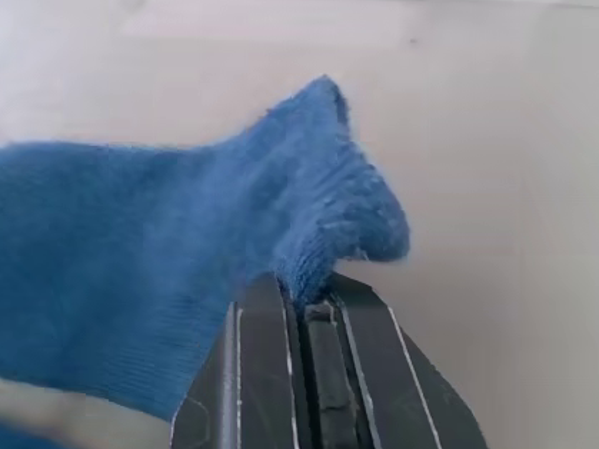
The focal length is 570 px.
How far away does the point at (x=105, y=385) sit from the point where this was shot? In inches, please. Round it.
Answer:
5 inches.
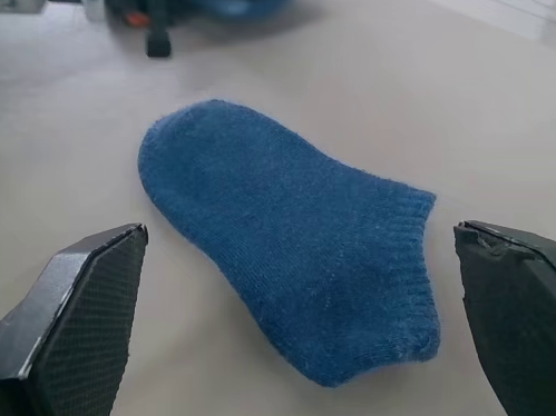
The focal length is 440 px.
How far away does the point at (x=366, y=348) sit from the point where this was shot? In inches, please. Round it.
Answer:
5 inches.
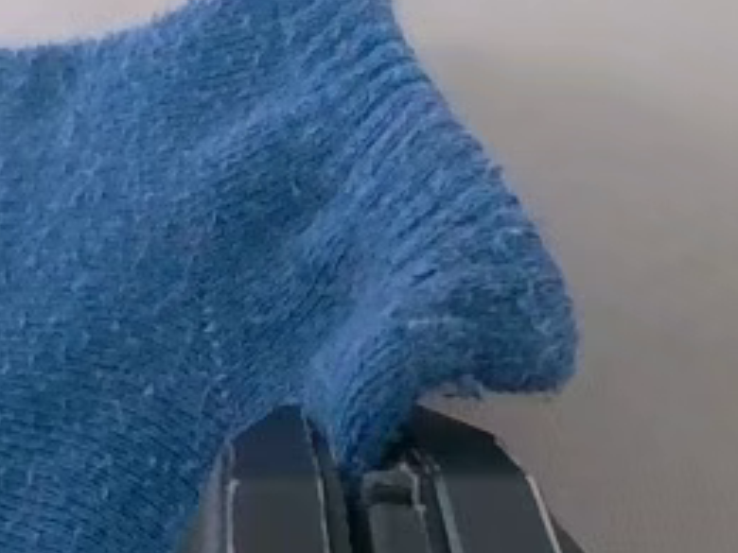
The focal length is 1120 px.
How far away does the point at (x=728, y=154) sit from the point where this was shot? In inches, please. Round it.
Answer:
5 inches.
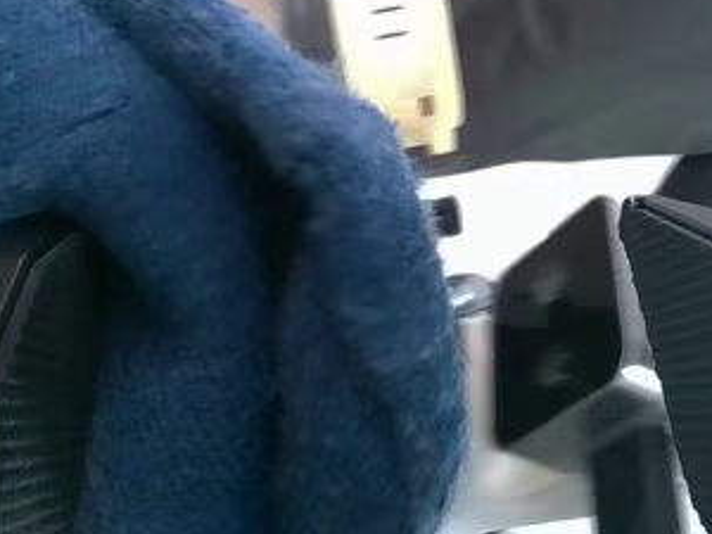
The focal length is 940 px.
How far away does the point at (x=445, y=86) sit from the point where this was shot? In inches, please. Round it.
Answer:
16 inches.
